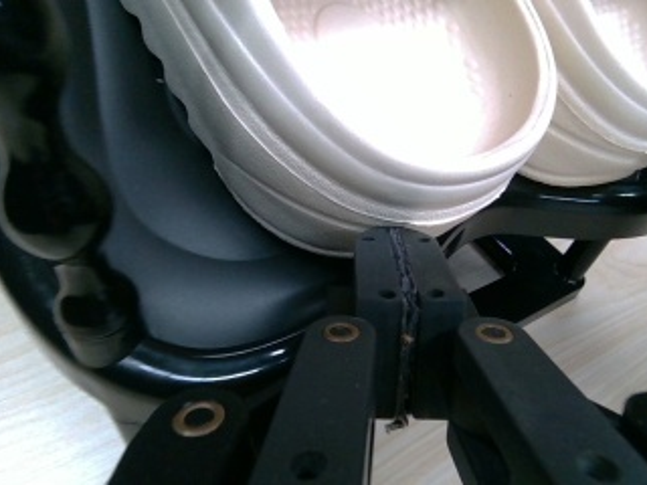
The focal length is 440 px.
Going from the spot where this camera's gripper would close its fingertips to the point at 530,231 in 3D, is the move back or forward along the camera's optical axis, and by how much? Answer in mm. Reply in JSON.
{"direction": "forward", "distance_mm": 54}

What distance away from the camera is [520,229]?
166 millimetres

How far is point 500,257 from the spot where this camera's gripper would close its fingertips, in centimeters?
19.7

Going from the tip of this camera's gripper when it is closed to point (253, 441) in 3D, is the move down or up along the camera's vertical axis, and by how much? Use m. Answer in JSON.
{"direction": "down", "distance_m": 0.020}

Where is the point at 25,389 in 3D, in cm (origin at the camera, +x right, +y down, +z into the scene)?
(-13.3, 6.5, 20.4)

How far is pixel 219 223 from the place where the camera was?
118 millimetres

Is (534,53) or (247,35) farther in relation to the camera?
(534,53)

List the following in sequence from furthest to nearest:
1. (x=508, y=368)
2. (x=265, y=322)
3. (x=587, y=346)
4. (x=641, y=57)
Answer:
(x=587, y=346) → (x=641, y=57) → (x=265, y=322) → (x=508, y=368)

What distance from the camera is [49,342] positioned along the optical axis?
0.103 m

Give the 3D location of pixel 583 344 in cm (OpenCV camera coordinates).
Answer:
(15.5, 6.1, 25.0)

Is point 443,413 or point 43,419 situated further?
point 43,419

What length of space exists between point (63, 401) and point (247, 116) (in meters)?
0.171

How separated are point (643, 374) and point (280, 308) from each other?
24.3cm

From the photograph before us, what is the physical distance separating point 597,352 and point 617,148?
156 mm

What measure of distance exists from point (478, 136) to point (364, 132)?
56 millimetres

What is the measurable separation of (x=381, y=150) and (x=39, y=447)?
19.3 centimetres

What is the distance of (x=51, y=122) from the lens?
0.067 m

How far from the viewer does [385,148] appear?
86 mm

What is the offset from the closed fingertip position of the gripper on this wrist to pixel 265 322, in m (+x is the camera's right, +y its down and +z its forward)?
(-0.032, 0.012, -0.002)

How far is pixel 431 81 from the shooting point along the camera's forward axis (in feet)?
0.423

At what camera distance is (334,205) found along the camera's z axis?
0.316ft

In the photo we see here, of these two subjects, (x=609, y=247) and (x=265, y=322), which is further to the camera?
(x=609, y=247)

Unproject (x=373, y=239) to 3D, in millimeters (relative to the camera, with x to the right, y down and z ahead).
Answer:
(11, -1, 98)

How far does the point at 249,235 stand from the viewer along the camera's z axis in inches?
4.82

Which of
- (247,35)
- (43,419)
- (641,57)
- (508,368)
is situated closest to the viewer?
(508,368)

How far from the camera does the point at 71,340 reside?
9.7cm

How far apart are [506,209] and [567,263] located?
0.140m
